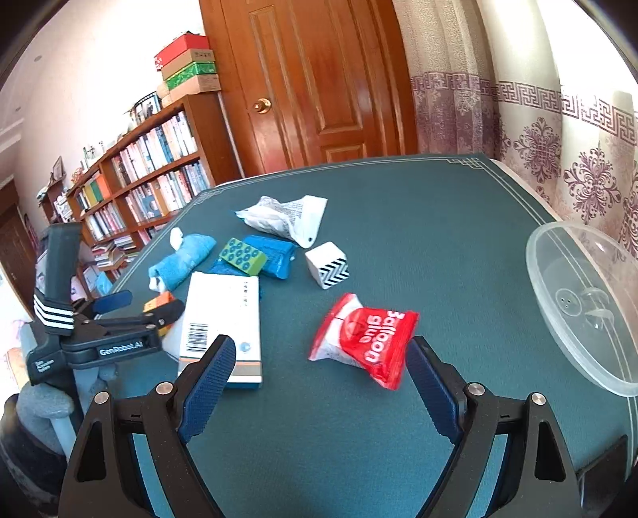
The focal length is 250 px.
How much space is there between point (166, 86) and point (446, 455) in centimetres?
138.7

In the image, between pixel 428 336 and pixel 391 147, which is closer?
pixel 428 336

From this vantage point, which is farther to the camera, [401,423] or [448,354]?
[448,354]

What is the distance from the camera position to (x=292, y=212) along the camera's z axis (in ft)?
1.017

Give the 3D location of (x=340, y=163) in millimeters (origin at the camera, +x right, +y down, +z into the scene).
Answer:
(50, -226, 545)

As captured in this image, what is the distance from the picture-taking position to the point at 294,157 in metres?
1.040

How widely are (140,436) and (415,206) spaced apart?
0.435 metres

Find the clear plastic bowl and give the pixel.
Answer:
(579, 303)

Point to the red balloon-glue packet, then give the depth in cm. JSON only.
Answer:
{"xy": [365, 339], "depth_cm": 15.9}

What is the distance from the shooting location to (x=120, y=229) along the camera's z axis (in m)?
1.209

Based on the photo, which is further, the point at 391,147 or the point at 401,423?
the point at 391,147

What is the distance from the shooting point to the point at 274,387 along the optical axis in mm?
169

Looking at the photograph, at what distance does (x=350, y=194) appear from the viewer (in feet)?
1.314

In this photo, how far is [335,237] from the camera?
1.025ft

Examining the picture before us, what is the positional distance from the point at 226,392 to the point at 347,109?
103.7cm

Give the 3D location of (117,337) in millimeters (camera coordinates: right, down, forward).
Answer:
(-143, 53, 123)

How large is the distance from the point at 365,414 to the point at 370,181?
38.8 centimetres

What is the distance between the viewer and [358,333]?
0.554 ft

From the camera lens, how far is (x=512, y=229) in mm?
247
